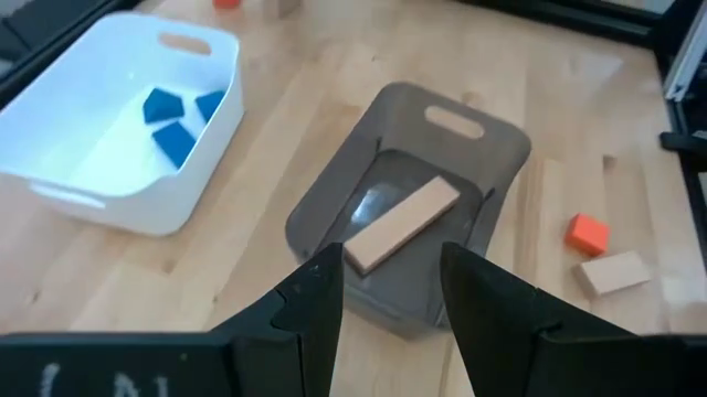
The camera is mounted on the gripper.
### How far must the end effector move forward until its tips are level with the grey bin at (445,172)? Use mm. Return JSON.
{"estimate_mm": 266}

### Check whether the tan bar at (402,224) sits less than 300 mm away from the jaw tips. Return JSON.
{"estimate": true}

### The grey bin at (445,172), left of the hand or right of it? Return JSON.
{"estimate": "right"}

